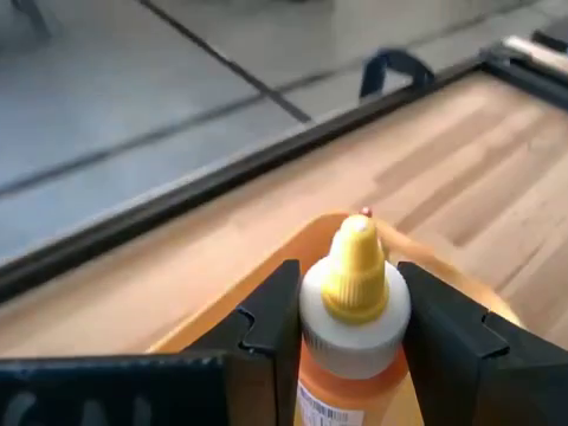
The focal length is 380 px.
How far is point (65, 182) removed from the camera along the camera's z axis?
1.64m

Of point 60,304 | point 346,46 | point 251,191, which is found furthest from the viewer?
point 346,46

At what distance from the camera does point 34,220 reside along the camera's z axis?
1.50 meters

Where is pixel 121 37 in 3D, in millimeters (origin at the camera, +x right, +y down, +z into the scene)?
(-1034, -1125, 2561)

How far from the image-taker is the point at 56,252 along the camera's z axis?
12.21 inches

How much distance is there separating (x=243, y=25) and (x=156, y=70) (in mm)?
822

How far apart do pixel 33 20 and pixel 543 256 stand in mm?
3191

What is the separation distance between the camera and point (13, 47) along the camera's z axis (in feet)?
7.88

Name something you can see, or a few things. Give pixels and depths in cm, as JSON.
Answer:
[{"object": "orange food coloring bottle", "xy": [350, 310], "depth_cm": 8.0}]

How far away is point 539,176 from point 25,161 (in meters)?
1.92

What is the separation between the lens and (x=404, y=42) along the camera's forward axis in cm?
265.1

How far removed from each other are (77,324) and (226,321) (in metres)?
0.26

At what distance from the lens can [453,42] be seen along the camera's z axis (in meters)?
2.66

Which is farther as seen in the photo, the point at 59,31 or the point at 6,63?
the point at 59,31

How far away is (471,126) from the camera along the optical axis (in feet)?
1.52

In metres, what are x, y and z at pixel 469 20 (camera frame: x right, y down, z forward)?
(1.500, -1.562, 2.960)

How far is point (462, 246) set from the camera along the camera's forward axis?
33.1 centimetres

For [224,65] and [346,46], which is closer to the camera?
[224,65]
